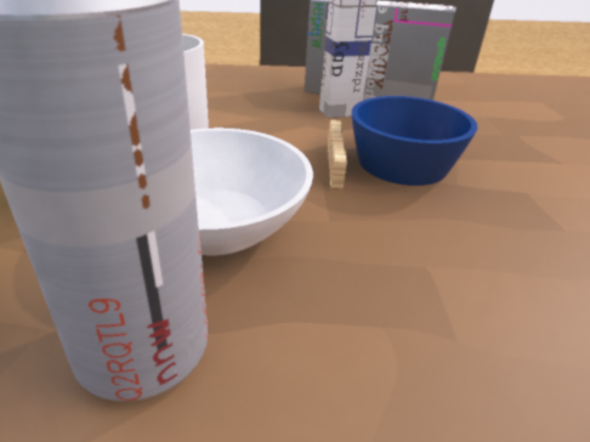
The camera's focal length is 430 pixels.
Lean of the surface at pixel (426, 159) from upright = 15°
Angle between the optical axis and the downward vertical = 54°
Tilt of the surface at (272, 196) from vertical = 42°
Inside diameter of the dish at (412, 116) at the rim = 7.4 cm
